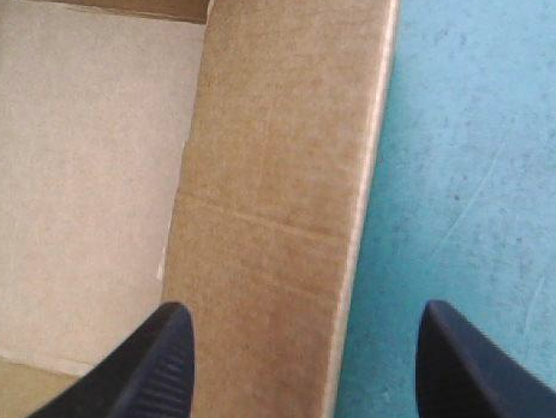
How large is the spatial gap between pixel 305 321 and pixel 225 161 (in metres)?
0.076

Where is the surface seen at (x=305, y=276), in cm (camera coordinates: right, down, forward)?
(0.8, 2.0, 17.3)

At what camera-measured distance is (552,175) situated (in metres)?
0.250

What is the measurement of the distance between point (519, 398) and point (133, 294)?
0.226 metres

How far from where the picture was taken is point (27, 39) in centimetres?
29.9

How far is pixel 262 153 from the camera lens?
0.657ft

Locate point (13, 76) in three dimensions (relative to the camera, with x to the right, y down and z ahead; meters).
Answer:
(-0.132, -0.066, 0.300)

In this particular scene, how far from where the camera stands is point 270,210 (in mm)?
192

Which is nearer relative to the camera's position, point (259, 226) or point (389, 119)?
point (259, 226)

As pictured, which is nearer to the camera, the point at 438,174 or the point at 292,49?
the point at 292,49

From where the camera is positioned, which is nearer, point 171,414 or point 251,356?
point 171,414

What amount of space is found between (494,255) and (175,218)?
0.137 meters

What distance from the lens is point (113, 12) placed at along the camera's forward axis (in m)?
0.291

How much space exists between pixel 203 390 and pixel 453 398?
129 millimetres

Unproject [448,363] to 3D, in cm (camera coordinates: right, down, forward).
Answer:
(2.8, 2.6, 9.9)

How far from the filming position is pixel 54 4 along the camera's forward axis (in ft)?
0.975

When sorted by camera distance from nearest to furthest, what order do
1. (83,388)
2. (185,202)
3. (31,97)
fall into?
1. (83,388)
2. (185,202)
3. (31,97)

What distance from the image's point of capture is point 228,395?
197 mm

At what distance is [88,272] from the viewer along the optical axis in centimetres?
28.9

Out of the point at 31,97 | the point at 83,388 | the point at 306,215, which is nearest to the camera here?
the point at 83,388

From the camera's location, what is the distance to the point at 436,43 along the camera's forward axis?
0.261m

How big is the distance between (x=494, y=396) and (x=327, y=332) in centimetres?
8.1

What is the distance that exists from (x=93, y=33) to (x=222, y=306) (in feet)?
0.537
